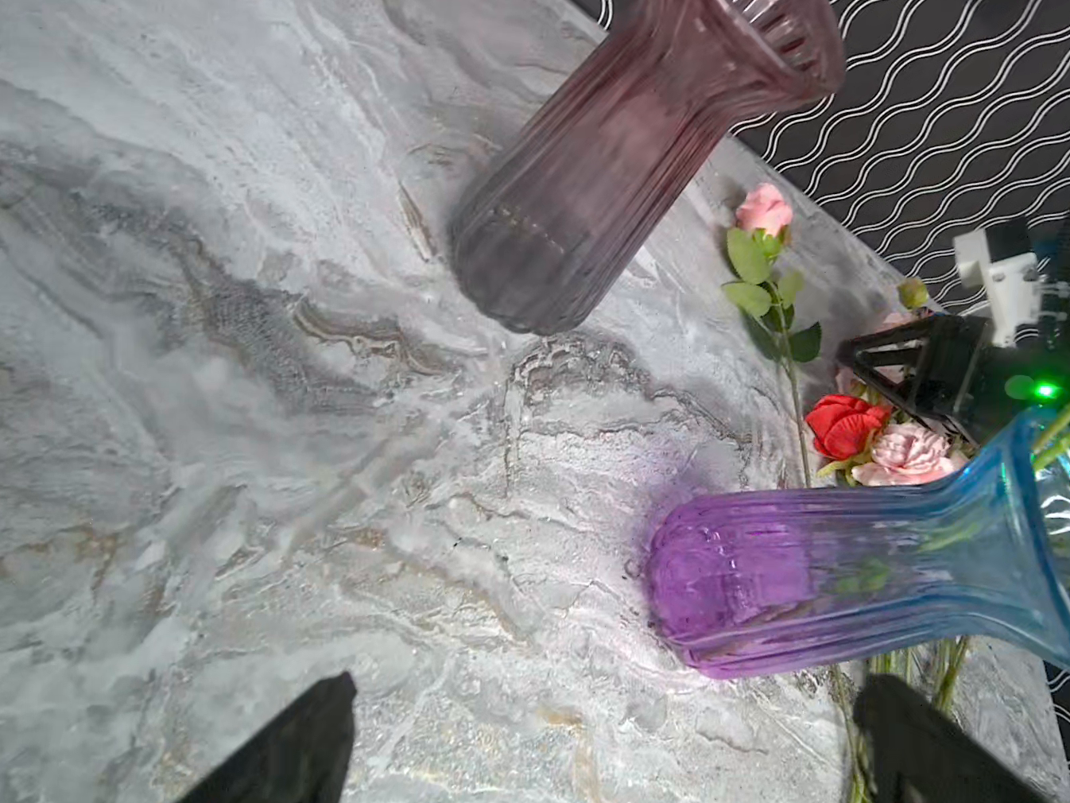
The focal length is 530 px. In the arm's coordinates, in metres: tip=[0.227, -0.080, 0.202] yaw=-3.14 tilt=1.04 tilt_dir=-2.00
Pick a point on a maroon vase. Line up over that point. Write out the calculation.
Maroon vase: at (727, 44)
Where the gripper would land: (363, 689)
Gap right in the picture ≈ 0.037 m
Gap up in the picture ≈ 0.188 m
Picture right, in the arm's axes = (cos(yaw), sin(yaw)) = (cos(-3.14), sin(-3.14)) = (-1.000, -0.002)
Picture up, in the arm's axes = (-sin(yaw), cos(yaw)) = (0.002, -1.000)
Move = gap right × picture right + gap up × picture up = 0.037 × (-1.000, -0.002) + 0.188 × (0.002, -1.000) = (-0.037, -0.188) m
New position = tip + move = (0.227, -0.080) + (-0.037, -0.188) = (0.190, -0.268) m
Length of the move = √((-0.037)² + (-0.188)²) = 0.192 m
Already lined up (within 0.02 m)? 0.192 ≥ 0.02, so no
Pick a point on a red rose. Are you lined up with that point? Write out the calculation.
Red rose: at (843, 419)
Where the gripper would land: (363, 689)
Gap right in the picture ≈ 0.365 m
Gap up in the picture ≈ 0.203 m
Picture right, in the arm's axes = (cos(yaw), sin(yaw)) = (cos(-3.14), sin(-3.14)) = (-1.000, -0.002)
Picture up, in the arm's axes = (-sin(yaw), cos(yaw)) = (0.002, -1.000)
Move = gap right × picture right + gap up × picture up = 0.365 × (-1.000, -0.002) + 0.203 × (0.002, -1.000) = (-0.365, -0.204) m
New position = tip + move = (0.227, -0.080) + (-0.365, -0.204) = (-0.138, -0.284) m
Length of the move = √((-0.365)² + (-0.204)²) = 0.418 m
Lined up (within 0.02 m)? 0.418 ≥ 0.02, so no
